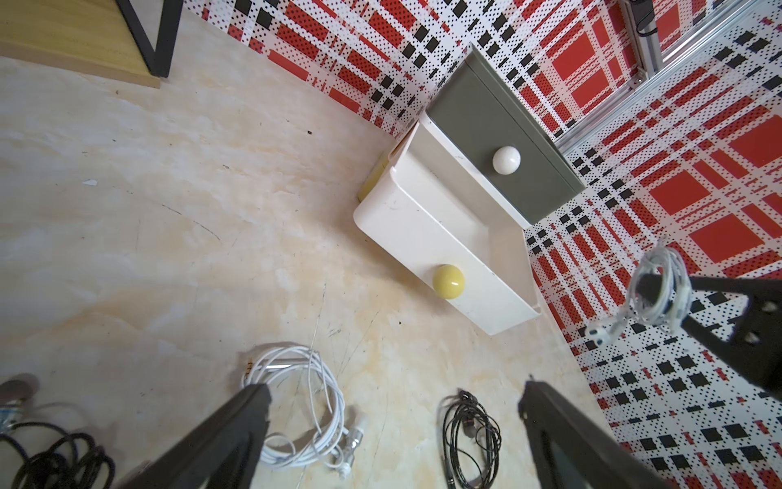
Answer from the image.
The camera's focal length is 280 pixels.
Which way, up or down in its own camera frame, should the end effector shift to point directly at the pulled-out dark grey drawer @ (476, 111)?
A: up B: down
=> A
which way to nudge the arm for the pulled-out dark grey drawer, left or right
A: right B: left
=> A
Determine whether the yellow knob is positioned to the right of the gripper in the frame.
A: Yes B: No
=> A
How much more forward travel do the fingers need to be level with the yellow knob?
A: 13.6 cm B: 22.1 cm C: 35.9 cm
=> A
